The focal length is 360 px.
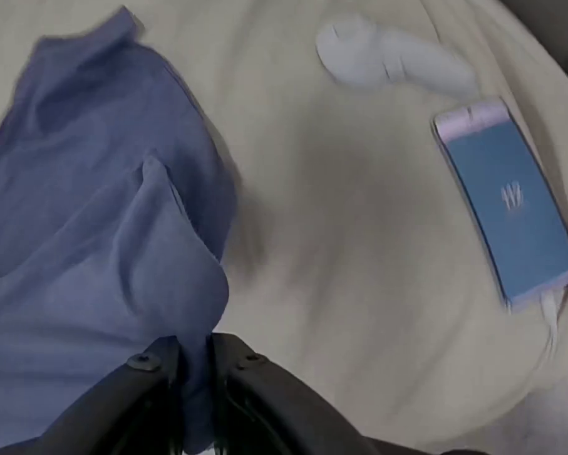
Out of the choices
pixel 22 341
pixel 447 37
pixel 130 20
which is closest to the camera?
pixel 22 341

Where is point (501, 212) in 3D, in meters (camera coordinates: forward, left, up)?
(0.228, -0.156, 0.006)

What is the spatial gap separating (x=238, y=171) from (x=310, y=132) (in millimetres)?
62

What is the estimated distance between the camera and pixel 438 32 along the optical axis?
0.277 m

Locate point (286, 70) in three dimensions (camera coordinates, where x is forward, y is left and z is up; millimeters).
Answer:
(281, -6, 131)

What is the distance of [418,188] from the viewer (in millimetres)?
246

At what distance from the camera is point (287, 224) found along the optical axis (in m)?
0.246

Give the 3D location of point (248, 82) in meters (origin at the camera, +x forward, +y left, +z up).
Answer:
(0.281, 0.026, 0.121)

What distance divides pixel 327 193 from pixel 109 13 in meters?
0.348

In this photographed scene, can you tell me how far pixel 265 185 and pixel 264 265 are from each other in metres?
0.059

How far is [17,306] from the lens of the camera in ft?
0.757

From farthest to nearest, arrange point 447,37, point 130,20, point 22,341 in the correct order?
1. point 130,20
2. point 447,37
3. point 22,341

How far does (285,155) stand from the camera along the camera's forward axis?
0.262 m

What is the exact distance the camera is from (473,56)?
10.30 inches

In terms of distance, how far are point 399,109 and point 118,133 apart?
23.7cm

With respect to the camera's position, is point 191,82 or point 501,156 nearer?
point 501,156

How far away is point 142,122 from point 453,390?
1.020 ft

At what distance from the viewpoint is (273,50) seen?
287 millimetres

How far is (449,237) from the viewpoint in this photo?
9.17 inches

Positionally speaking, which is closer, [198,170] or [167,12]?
[198,170]

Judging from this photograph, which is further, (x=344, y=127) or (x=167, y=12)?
(x=167, y=12)

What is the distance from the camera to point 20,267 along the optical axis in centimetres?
24.2

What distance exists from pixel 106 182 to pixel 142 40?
6.57 inches
